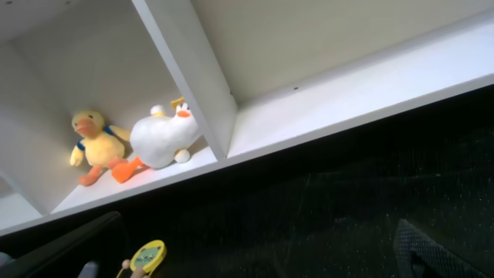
<question>If you scanned the image starting at its left edge, which would you reach last, the white shelf divider at <185, 73> or the duck at <90, 133>?</question>
<answer>the white shelf divider</answer>
<question>Sorting the duck at <90, 133> and the rattle at <147, 255> by pixel row counted from the top, largest first, which ends up first in the list: the duck at <90, 133> or the rattle at <147, 255>?</question>
<answer>the rattle</answer>
<question>If the picture were reflected across its vertical centre line, is the white shelf divider at <185, 73> then to the right or left of the duck at <90, 133>?</question>
<answer>left</answer>
